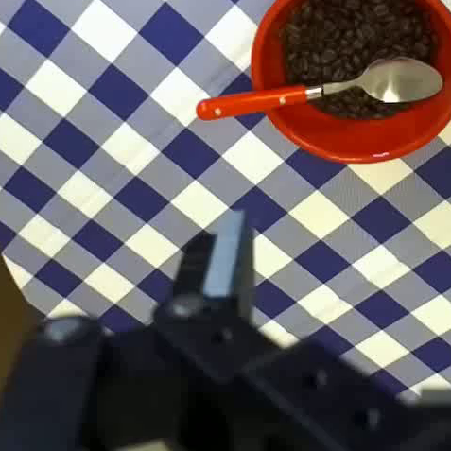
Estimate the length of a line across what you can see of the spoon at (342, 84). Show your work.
True span ≈ 17.2 cm
Edge pixels: (225, 95), (441, 76)
Span in the image = √((441 - 225)² + (95 - 76)²) = 217 px
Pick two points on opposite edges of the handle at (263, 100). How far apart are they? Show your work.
True span ≈ 8.8 cm
Edge pixels: (197, 111), (307, 93)
Span in the image = √((307 - 197)² + (111 - 93)²) = 111 px
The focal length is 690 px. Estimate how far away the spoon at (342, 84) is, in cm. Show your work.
Depth = focal length × true span / span in the image = 690 × 17.2 / 217 = 54.7 cm
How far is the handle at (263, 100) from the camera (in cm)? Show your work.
Depth = focal length × true span / span in the image = 690 × 8.8 / 111 = 54.7 cm
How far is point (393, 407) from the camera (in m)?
0.086
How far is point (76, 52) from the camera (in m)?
0.615
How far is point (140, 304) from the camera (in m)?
0.790
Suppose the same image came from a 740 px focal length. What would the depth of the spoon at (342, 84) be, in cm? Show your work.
Depth = focal length × true span / span in the image = 740 × 17.2 / 217 = 58.7 cm
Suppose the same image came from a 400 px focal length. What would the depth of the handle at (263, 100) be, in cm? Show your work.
Depth = focal length × true span / span in the image = 400 × 8.8 / 111 = 31.7 cm
